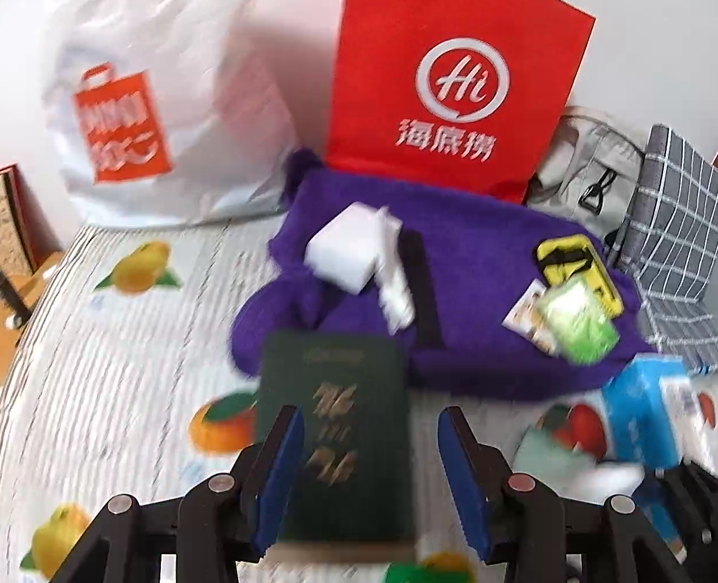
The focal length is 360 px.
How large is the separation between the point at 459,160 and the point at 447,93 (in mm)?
75

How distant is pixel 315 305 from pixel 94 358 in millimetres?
183

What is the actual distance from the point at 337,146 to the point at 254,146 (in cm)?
9.1

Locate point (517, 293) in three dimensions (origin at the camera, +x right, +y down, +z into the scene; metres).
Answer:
(0.152, 0.000, 0.318)

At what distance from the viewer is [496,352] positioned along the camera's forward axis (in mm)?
271

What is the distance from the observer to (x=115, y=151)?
0.21 meters

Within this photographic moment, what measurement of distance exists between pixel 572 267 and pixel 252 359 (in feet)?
1.06

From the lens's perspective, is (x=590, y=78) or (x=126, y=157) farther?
(x=590, y=78)

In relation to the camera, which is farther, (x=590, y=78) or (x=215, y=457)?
(x=590, y=78)

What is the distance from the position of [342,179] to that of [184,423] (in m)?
0.26

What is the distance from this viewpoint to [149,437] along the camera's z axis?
0.624ft

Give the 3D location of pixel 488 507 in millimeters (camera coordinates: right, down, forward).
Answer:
(29, 48, 65)

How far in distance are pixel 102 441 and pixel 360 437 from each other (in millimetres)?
182

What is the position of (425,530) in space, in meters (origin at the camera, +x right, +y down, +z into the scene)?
(0.041, 0.146, 0.180)

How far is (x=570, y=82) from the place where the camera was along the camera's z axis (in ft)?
0.84

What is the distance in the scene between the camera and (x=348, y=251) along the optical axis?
262 mm

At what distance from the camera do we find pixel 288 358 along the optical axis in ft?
0.58

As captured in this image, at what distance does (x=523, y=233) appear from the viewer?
36.9 centimetres

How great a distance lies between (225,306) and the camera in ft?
0.87

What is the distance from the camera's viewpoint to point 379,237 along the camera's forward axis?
0.28m

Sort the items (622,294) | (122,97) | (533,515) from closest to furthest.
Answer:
(533,515), (122,97), (622,294)

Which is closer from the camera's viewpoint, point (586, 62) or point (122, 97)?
point (122, 97)

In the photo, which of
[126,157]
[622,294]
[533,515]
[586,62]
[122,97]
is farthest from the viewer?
[586,62]
